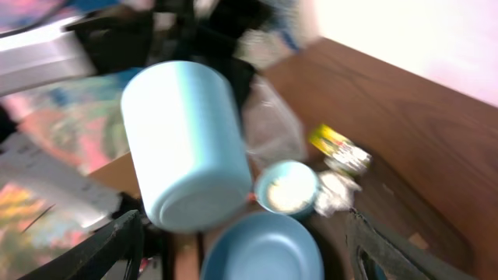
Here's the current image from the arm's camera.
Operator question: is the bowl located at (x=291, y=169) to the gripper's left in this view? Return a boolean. false
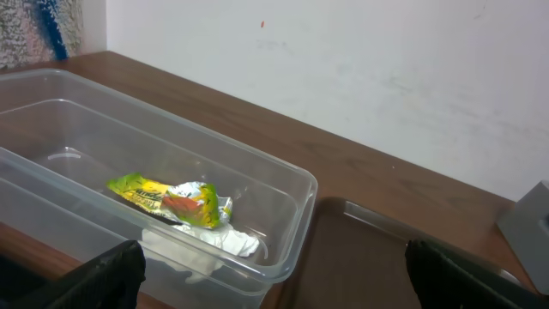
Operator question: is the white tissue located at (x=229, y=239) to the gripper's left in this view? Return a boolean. true
